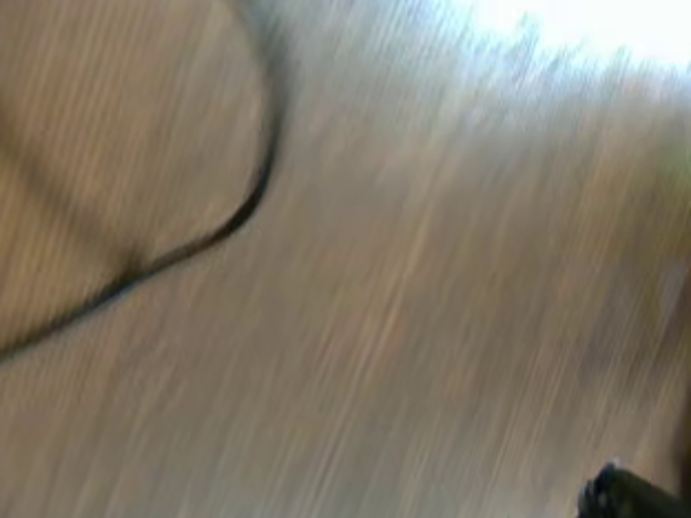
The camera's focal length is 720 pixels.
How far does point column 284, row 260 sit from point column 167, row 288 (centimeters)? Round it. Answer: 3 centimeters
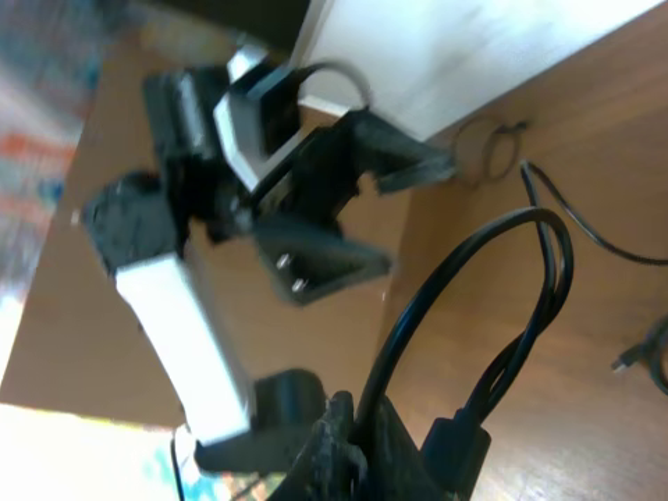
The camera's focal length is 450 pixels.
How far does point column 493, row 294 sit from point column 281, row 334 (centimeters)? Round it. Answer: 55 centimeters
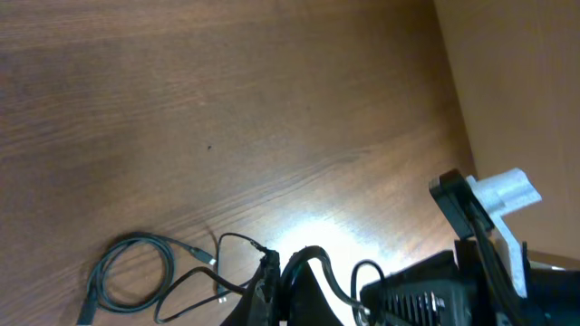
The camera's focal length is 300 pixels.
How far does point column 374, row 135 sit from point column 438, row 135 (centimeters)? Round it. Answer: 23 centimeters
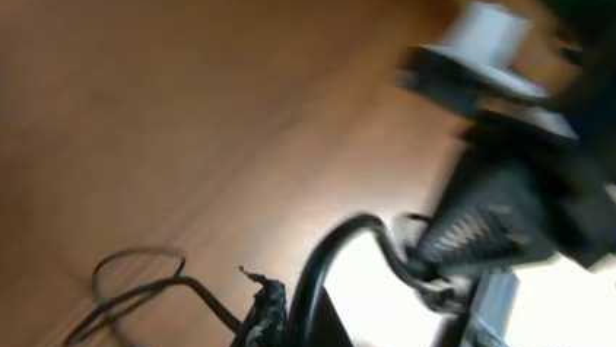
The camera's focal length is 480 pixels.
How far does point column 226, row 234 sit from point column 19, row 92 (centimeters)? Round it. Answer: 23 centimeters
